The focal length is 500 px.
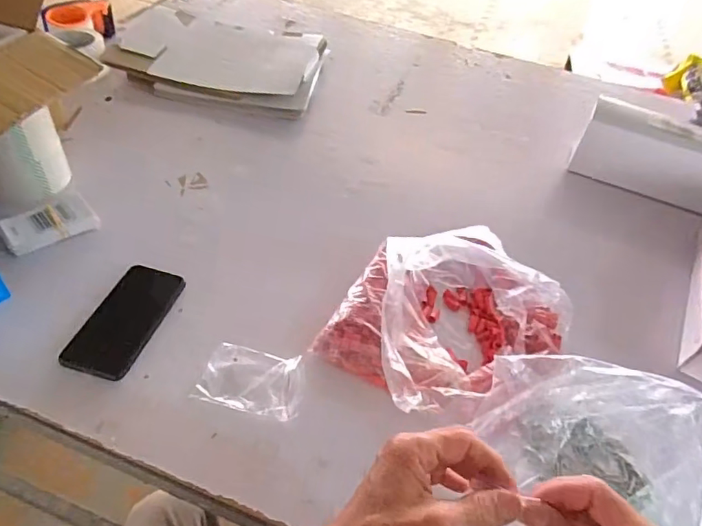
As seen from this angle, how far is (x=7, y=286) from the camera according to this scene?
60.5cm

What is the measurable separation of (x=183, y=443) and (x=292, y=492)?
12.1 centimetres

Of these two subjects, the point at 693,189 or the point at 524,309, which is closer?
the point at 524,309

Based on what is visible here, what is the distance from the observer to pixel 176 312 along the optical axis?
0.606m

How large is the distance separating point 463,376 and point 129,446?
0.354 meters

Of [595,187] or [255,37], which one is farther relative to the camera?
[255,37]

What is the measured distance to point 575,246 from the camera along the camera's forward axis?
882 millimetres

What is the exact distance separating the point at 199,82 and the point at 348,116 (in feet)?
0.994

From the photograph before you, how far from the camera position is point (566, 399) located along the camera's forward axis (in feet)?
1.713

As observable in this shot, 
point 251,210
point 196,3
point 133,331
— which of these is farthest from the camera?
point 196,3

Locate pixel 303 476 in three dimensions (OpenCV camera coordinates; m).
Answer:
(-0.047, 0.213, 0.487)

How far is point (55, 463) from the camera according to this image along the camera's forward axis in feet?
3.611

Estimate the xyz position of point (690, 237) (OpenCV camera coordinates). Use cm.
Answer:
(58.2, -4.3, 86.1)

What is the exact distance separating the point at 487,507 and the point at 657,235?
75.0cm

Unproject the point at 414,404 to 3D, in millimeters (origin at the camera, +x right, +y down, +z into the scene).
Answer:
(61, 136, 472)

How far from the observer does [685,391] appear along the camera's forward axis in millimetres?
495

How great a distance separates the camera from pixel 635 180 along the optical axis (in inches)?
35.58

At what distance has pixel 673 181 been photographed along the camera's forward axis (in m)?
0.882

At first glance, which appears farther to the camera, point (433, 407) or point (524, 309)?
point (524, 309)

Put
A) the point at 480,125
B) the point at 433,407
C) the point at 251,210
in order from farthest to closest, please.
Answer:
the point at 480,125 → the point at 251,210 → the point at 433,407

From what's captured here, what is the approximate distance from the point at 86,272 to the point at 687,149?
972 millimetres

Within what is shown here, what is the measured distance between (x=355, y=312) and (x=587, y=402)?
0.273 metres

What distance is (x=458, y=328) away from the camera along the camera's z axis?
2.112ft
